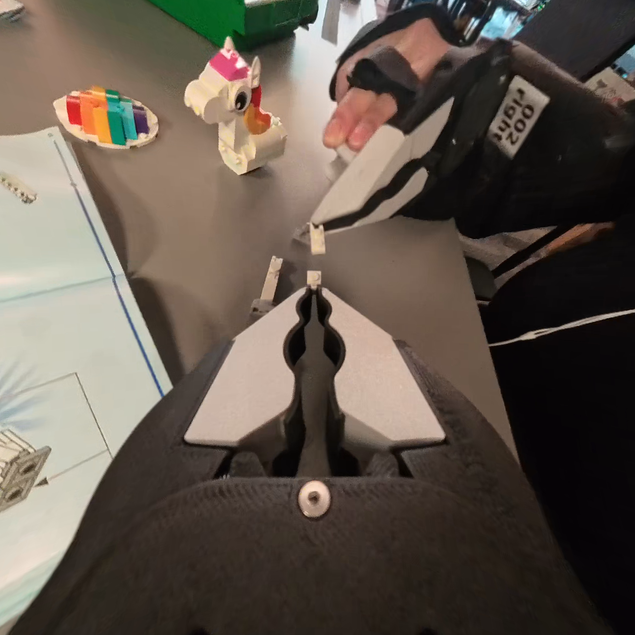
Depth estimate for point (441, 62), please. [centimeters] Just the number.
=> 14.0
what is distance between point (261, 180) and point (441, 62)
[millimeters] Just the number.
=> 152
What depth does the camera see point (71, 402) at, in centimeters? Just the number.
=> 11.2
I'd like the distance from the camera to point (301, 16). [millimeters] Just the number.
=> 367
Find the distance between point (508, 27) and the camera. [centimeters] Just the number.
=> 360.0
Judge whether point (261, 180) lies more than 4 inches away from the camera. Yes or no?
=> Yes
